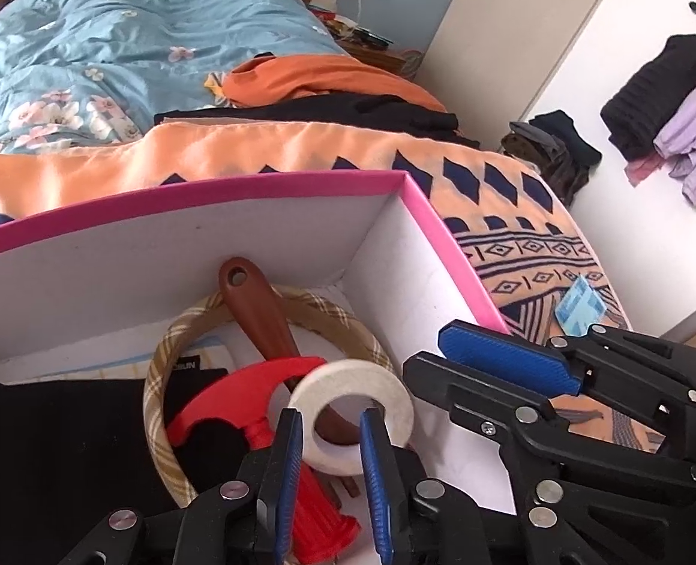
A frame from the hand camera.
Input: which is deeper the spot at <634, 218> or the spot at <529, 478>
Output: The spot at <634, 218>.
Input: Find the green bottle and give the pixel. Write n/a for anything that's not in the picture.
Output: n/a
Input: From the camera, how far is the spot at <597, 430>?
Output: 271 millimetres.
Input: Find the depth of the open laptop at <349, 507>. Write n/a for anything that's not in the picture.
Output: n/a
